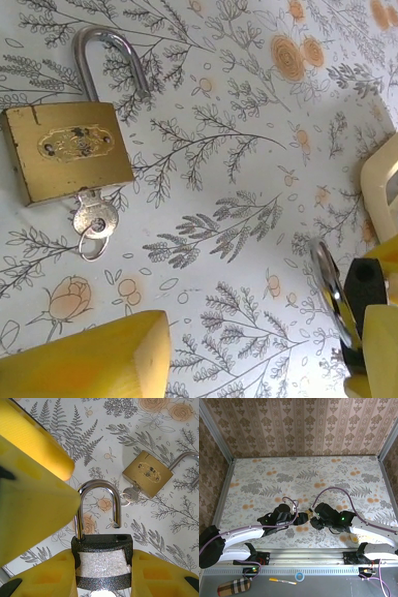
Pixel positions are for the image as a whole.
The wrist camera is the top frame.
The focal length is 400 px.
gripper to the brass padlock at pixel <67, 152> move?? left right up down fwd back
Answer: 82mm left, 10mm up and 86mm forward.
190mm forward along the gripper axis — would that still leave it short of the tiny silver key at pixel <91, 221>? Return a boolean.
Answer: False
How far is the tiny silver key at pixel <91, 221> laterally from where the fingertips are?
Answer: 80mm left.
